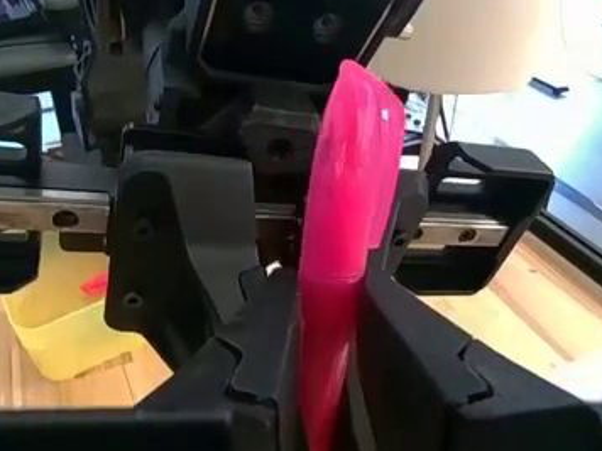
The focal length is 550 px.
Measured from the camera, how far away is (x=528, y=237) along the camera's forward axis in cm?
56.6

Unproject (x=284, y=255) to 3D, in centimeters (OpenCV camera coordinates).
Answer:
(-0.5, 0.9, 16.3)

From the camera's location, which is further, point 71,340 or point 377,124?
point 71,340

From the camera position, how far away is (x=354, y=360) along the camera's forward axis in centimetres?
10.0

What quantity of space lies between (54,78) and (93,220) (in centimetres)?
73.9

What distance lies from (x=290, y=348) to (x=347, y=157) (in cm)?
3.7

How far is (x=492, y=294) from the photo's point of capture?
496 millimetres

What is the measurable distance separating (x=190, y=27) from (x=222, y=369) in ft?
0.321

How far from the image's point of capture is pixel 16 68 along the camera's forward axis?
2.462 ft

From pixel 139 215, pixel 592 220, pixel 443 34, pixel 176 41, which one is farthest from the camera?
pixel 592 220

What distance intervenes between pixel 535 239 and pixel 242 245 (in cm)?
50.5

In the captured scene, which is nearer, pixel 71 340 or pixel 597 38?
pixel 71 340

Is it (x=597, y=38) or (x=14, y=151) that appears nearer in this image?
(x=14, y=151)

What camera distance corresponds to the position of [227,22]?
0.129 m

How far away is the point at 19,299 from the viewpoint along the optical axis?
462 millimetres

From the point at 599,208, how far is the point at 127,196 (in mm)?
2445

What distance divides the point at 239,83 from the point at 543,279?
0.448 metres

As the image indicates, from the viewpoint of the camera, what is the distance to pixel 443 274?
197 mm

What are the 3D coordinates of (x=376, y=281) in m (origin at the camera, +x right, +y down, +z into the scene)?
(0.013, 0.010, 0.097)

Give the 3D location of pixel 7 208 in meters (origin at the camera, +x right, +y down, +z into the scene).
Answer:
(-0.071, -0.004, 0.129)

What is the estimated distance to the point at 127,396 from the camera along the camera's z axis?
403 millimetres

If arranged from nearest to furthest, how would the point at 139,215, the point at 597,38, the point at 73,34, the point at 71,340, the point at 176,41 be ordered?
1. the point at 139,215
2. the point at 176,41
3. the point at 71,340
4. the point at 73,34
5. the point at 597,38

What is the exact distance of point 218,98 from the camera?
5.65 inches
